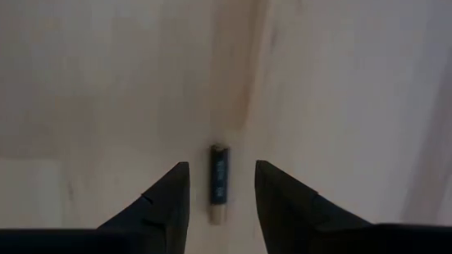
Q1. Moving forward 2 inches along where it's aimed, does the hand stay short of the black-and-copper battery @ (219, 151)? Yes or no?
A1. No.

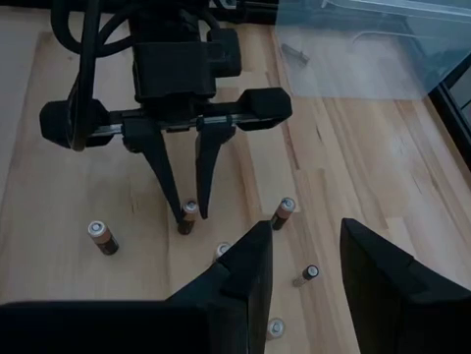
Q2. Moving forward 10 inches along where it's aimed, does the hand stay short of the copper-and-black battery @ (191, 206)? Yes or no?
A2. No.

